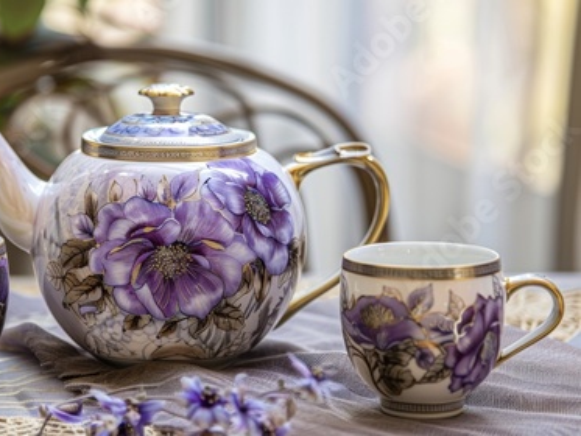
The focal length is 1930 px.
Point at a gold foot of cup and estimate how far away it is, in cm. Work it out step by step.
Pixel: (422, 410)
Edge pixels: (382, 408), (463, 410)
Span in the image = sqrt((463 - 382)^2 + (410 - 408)^2) = 81 px
Actual span: about 3.9 cm
Depth = focal length * actual span / span in the image = 1930 * 3.9 / 81 = 92.9 cm
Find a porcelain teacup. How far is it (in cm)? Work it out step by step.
Pixel: (430, 321)
Edge pixels: (343, 330), (563, 307)
Span in the image = sqrt((563 - 343)^2 + (330 - 307)^2) = 221 px
Actual span: about 10.6 cm
Depth = focal length * actual span / span in the image = 1930 * 10.6 / 221 = 92.6 cm
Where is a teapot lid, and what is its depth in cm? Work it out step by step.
Pixel: (169, 133)
Edge pixels: (84, 133), (253, 134)
Span in the image = sqrt((253 - 84)^2 + (134 - 133)^2) = 169 px
Actual span: about 8.9 cm
Depth = focal length * actual span / span in the image = 1930 * 8.9 / 169 = 101.6 cm
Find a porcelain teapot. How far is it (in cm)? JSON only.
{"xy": [162, 228], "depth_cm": 97.8}
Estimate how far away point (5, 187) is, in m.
1.054
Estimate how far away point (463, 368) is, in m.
0.923
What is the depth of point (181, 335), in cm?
99.7
